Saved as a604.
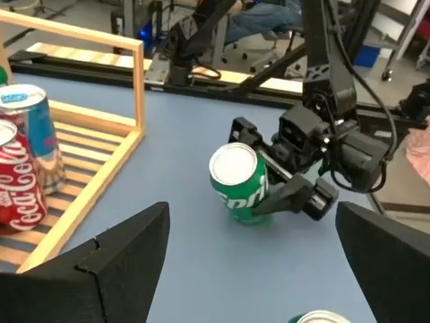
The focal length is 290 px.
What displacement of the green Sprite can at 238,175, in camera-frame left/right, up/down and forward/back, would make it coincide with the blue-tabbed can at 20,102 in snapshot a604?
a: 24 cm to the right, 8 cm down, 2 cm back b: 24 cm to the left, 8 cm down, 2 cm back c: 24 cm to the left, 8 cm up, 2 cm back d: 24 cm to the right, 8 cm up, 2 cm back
c
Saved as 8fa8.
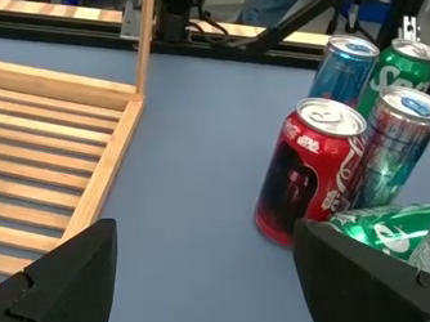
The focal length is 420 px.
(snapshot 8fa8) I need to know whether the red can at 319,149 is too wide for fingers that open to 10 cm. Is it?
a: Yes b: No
b
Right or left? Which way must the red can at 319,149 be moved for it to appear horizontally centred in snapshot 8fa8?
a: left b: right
a
